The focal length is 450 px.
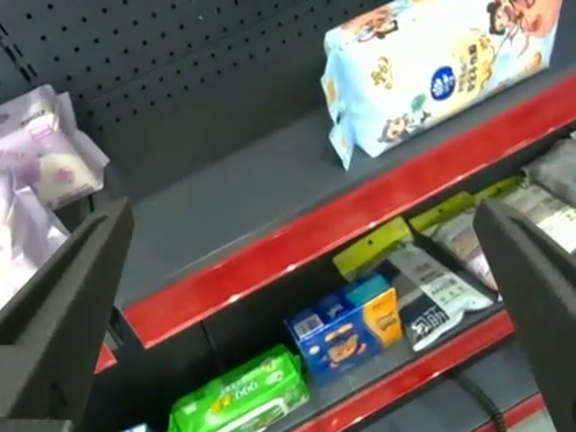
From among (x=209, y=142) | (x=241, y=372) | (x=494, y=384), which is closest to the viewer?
(x=209, y=142)

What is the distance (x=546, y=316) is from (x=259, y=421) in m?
0.590

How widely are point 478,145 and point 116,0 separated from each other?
1.369 ft

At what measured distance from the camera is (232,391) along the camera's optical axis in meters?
0.607

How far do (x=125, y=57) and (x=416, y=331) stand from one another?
1.825ft

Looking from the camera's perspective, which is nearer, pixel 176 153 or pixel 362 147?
pixel 362 147

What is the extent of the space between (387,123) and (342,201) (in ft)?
0.258

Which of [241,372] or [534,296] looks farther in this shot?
[241,372]

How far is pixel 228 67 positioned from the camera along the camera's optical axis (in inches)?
23.06

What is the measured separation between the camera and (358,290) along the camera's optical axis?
2.078 ft

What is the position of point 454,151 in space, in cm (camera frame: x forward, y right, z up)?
(41.6, 15.3, 5.8)

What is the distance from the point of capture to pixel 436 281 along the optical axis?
72.5 centimetres

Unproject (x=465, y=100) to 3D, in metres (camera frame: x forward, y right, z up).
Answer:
(0.418, 0.163, 0.106)

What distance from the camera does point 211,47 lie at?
1.845ft

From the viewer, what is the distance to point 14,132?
16.56 inches

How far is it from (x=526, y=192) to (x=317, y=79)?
0.494m

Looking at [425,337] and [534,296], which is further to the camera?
[425,337]

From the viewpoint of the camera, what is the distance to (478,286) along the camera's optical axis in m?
0.730

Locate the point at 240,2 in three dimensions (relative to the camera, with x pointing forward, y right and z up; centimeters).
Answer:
(54.9, -5.8, 26.1)

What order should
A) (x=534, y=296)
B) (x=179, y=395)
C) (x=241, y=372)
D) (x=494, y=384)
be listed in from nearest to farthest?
1. (x=534, y=296)
2. (x=241, y=372)
3. (x=179, y=395)
4. (x=494, y=384)

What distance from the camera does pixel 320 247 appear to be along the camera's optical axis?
15.69 inches

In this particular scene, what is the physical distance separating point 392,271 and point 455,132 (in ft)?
1.238

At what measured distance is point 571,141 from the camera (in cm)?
84.4
